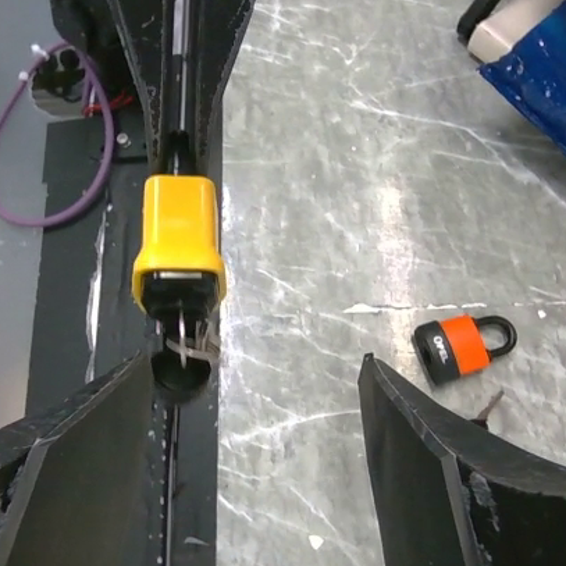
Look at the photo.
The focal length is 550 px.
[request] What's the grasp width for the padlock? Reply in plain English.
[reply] Looks like 0.042 m.
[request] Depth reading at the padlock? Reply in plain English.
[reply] 0.401 m or so.
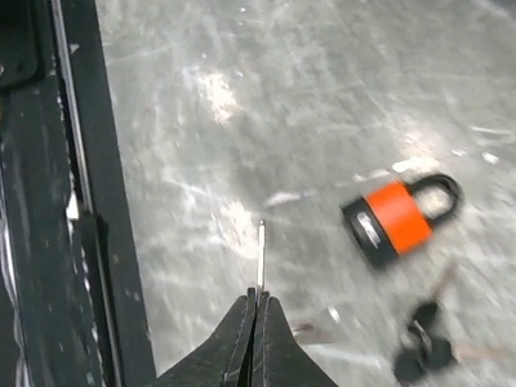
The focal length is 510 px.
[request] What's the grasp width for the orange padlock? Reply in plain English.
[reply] Looks like 0.041 m.
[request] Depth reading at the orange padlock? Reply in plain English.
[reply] 0.313 m or so.
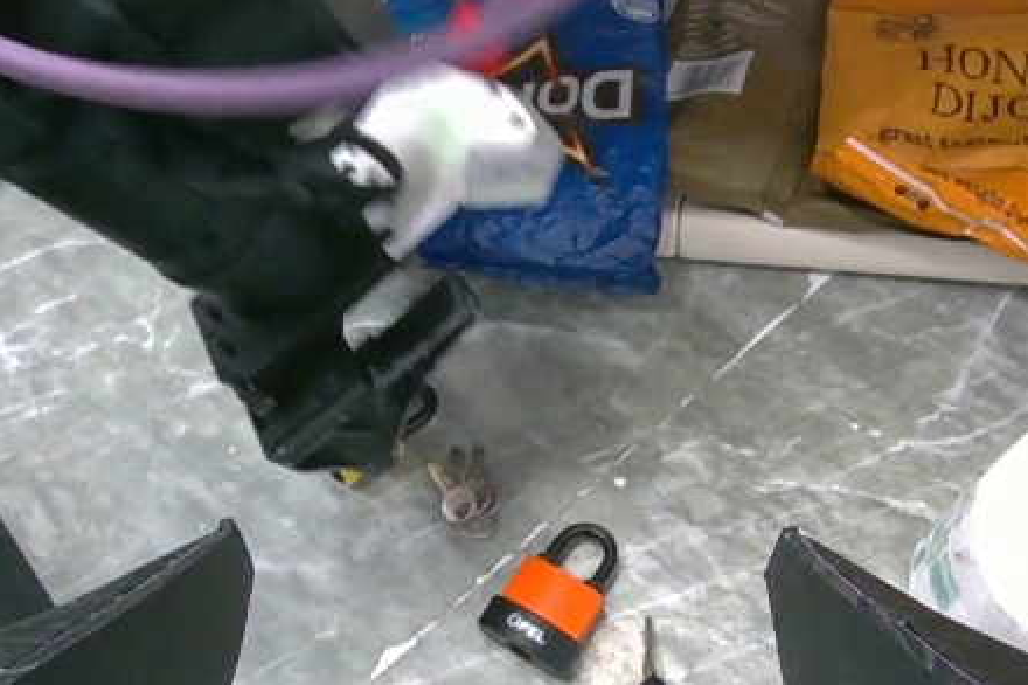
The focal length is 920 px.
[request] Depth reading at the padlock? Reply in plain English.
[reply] 0.414 m or so.
